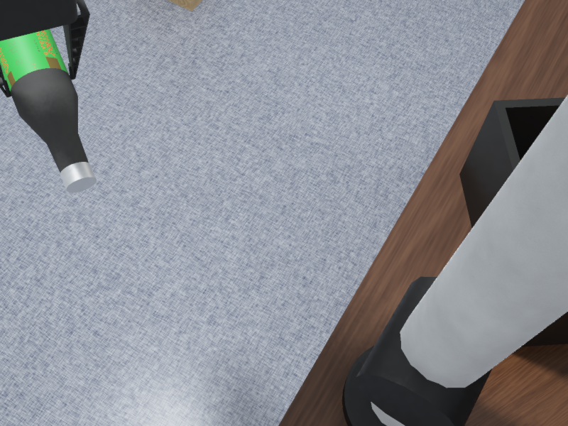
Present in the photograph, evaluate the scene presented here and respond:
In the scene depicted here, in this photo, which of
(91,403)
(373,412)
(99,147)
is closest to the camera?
(373,412)

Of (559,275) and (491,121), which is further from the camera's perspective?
(491,121)

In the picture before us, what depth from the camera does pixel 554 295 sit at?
15.64 inches

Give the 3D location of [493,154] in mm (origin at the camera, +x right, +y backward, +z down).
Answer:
(261, -851, -73)

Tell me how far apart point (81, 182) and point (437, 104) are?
5.020ft

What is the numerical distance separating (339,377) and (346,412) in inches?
2.13

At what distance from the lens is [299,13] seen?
2175mm

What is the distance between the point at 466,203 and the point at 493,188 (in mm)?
109

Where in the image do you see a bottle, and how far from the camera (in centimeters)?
(47, 102), 65.9 centimeters

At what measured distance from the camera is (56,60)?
0.68 meters

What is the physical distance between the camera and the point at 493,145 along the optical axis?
0.85m

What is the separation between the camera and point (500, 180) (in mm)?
832

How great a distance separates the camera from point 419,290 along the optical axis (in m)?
0.66

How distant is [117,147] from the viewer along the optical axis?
191.3 cm

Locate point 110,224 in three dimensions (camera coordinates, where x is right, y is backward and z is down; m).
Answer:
(-0.455, -1.795, 0.031)

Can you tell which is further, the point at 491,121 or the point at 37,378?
the point at 37,378

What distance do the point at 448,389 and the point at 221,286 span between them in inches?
45.59

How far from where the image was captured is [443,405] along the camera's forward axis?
59.5 centimetres
